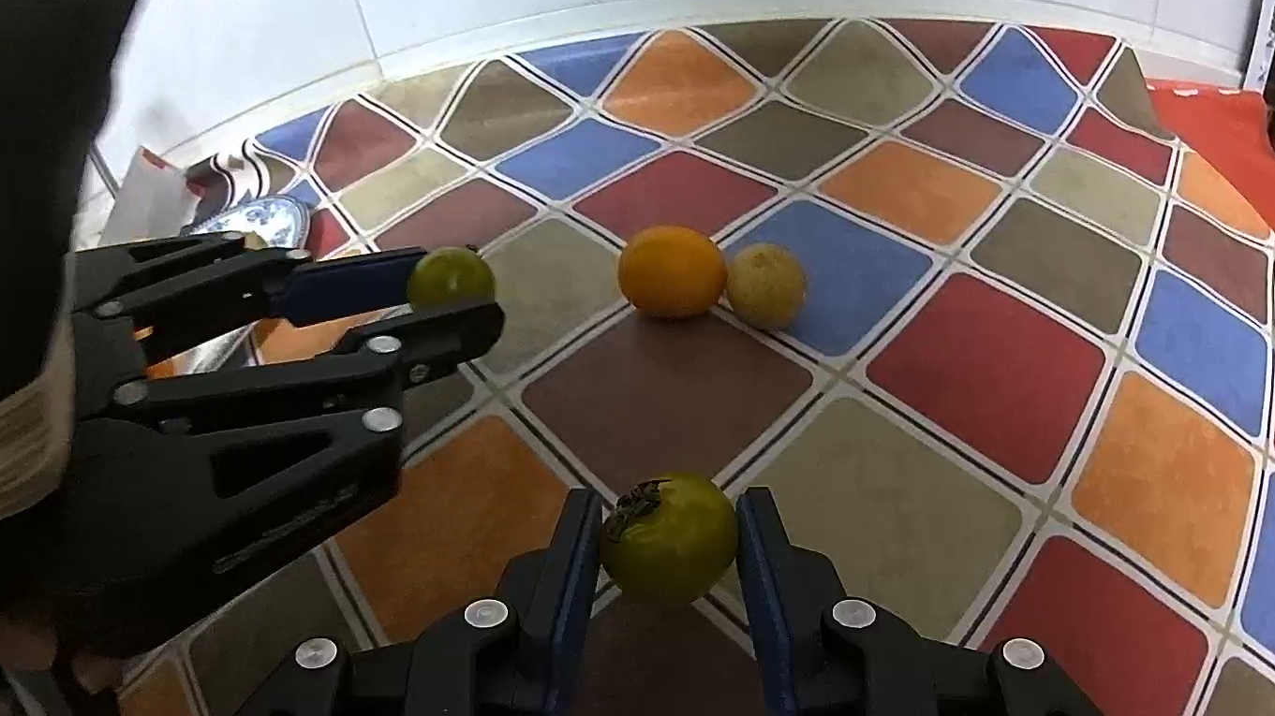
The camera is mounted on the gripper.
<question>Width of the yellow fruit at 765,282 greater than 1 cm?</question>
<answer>Yep.</answer>
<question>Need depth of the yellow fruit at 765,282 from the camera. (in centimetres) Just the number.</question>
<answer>17.1</answer>
